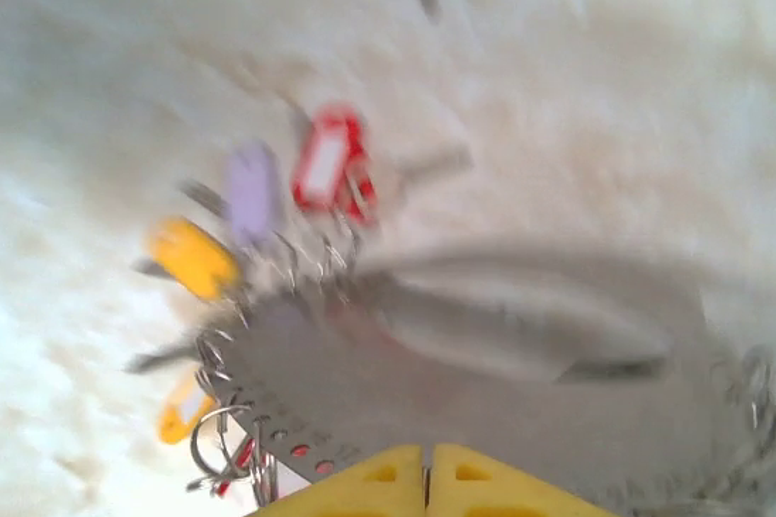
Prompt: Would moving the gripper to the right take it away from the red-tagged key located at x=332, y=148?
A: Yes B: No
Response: A

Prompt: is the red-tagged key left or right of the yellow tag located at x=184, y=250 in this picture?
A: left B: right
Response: B

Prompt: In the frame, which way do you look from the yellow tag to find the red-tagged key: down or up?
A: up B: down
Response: A

